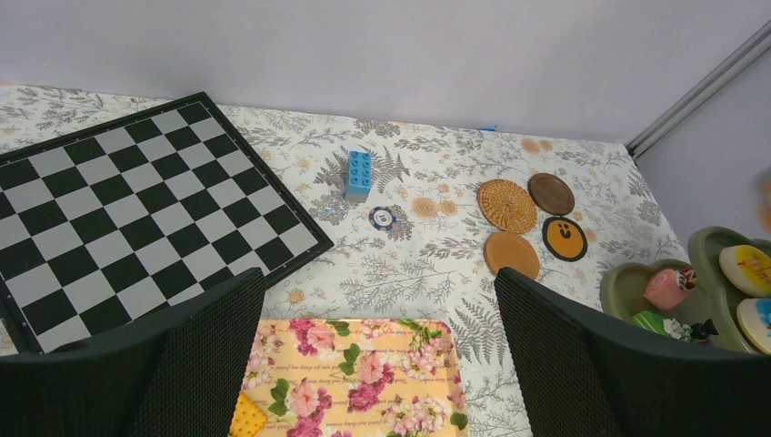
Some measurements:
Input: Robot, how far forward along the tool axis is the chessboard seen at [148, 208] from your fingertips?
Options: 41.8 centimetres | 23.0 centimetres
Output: 23.0 centimetres
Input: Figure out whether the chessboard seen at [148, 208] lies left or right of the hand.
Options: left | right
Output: left
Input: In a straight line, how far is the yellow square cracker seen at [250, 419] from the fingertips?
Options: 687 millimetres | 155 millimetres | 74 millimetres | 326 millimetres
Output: 326 millimetres
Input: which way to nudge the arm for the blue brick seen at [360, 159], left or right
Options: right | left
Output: left
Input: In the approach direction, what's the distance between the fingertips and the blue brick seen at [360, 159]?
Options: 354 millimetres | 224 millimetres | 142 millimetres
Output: 354 millimetres
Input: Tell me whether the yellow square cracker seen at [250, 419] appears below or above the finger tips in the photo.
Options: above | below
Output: below
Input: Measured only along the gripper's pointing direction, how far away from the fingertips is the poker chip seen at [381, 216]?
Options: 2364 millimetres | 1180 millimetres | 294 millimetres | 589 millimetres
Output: 294 millimetres
